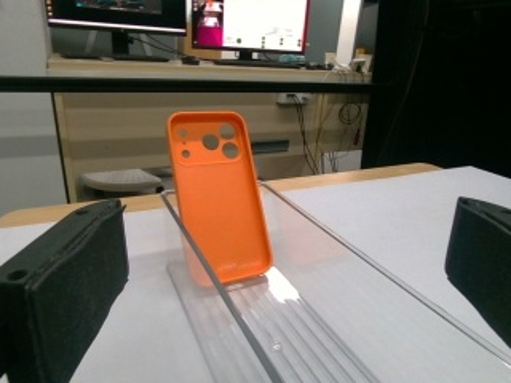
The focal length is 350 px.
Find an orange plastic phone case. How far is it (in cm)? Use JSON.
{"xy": [208, 141], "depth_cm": 32.1}
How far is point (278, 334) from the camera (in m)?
0.248
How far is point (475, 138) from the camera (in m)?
1.456
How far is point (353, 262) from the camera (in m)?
0.231
